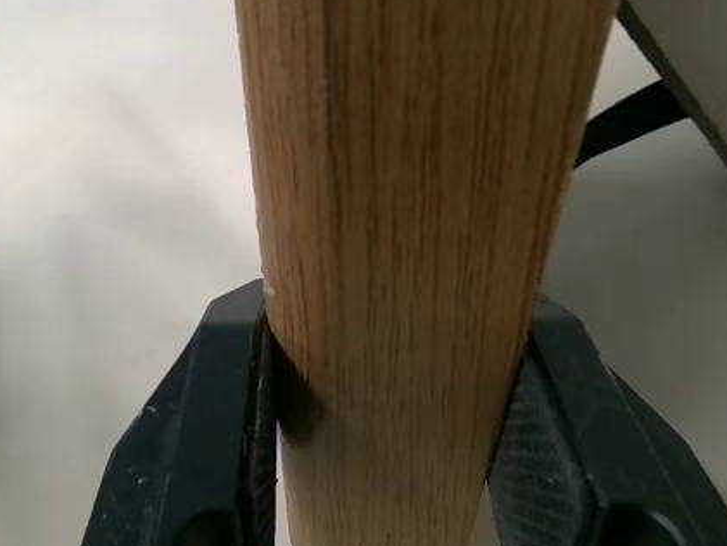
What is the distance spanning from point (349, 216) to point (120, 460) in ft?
0.103

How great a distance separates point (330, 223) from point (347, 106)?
0.43 inches

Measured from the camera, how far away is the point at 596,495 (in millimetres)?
61

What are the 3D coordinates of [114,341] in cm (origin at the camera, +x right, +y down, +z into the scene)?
(-7.7, 2.1, 20.7)

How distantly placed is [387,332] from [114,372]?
153mm

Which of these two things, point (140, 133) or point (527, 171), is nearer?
point (527, 171)

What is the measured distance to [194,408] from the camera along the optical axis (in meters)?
0.064

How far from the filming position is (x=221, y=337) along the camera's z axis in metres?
0.071

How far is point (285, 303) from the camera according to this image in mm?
69

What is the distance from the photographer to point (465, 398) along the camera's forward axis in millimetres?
75

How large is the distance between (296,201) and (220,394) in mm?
20

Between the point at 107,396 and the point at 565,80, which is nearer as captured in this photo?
the point at 565,80

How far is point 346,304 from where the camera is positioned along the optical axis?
0.220 ft

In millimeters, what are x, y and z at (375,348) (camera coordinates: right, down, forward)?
(1, 8, 70)

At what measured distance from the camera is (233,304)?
7.7 cm

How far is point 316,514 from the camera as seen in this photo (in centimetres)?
9.2

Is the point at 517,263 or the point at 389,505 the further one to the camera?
the point at 389,505

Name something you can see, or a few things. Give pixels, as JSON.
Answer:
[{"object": "fold-out stand", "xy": [698, 30]}]
